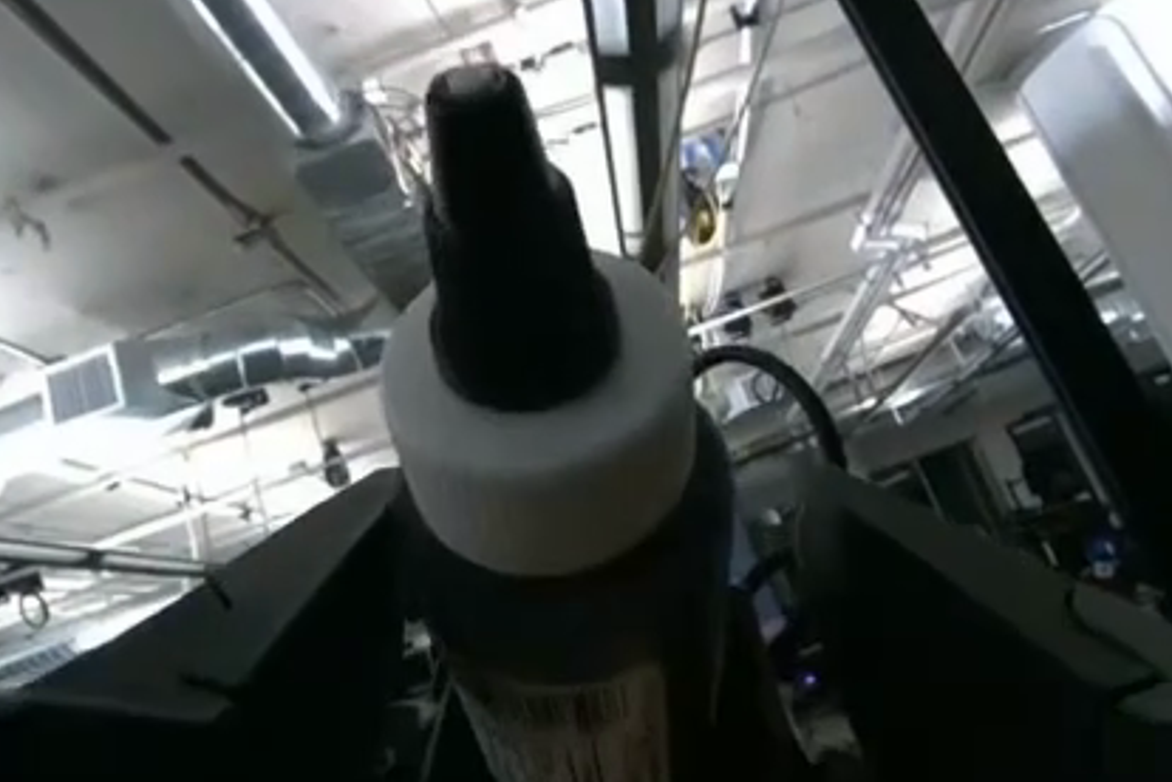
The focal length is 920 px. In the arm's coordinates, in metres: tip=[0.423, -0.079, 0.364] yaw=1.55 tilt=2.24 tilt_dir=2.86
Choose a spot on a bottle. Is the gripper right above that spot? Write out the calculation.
Bottle: at (544, 400)
Where the gripper would land: (693, 716)
Offset right in the picture: about -0.008 m
Offset up in the picture: about -0.038 m (measured in the arm's xy plane; from this camera angle, the point appears above the landing spot)
Picture right, in the arm's axes = (cos(yaw), sin(yaw)) = (cos(1.55), sin(1.55)) = (0.021, 1.000)
Picture up, in the arm's axes = (-sin(yaw), cos(yaw)) = (-1.000, 0.021)
Move = offset right * picture right + offset up * picture up = -0.008 * (0.021, 1.000) + (-0.038) * (-1.000, 0.021) = (0.038, -0.009) m
Goal = tip + move = (0.423, -0.079) + (0.038, -0.009) = (0.461, -0.088) m
Length of the move = sqrt(0.038^2 + (-0.009)^2) = 0.039 m
Lined up (within 0.02 m)? 0.039 >= 0.02, so no
